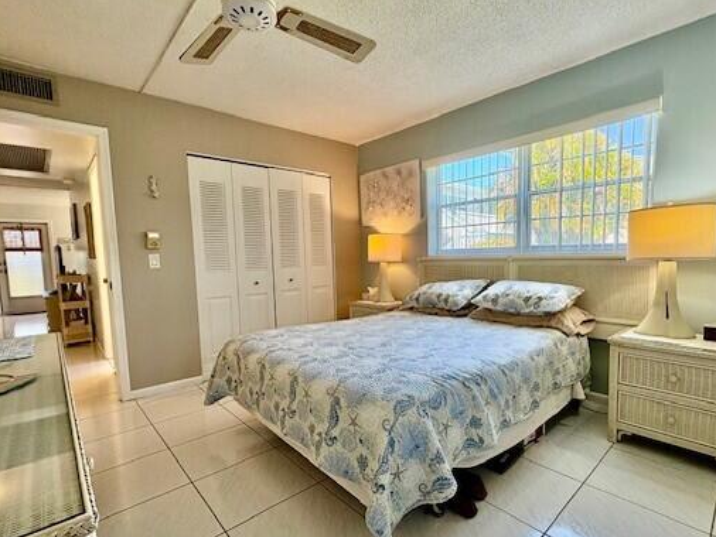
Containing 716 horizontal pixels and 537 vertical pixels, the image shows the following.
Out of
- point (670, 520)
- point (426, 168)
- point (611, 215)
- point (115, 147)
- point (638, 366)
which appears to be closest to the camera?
point (670, 520)

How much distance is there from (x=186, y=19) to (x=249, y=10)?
3.49ft

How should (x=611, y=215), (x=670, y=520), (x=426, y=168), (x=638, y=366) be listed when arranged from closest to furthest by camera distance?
(x=670, y=520) < (x=638, y=366) < (x=611, y=215) < (x=426, y=168)

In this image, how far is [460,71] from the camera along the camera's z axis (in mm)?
2792

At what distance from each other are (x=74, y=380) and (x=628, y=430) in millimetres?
4615

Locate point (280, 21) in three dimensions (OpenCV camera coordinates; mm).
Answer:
(-308, -1008, 1615)

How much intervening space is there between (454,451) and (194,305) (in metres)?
2.78

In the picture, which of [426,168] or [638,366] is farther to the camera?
[426,168]

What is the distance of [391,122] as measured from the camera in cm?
387

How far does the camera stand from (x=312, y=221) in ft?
13.8

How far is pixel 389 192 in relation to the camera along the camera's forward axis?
410 centimetres

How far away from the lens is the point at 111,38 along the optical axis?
2469 millimetres

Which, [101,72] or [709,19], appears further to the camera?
[101,72]

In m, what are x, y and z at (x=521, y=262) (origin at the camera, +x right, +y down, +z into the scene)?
(1.33, -0.04, 2.94)

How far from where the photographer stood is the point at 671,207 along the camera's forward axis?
6.25 ft

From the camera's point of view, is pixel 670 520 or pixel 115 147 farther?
pixel 115 147

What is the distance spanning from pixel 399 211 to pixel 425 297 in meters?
1.23

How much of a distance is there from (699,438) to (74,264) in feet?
26.3

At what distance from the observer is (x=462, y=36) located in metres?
2.36

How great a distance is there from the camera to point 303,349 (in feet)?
6.65

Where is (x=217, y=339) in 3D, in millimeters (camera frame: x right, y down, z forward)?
(-1318, 689, 3591)

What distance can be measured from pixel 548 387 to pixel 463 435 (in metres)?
0.82

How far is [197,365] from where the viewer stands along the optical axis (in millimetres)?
3468
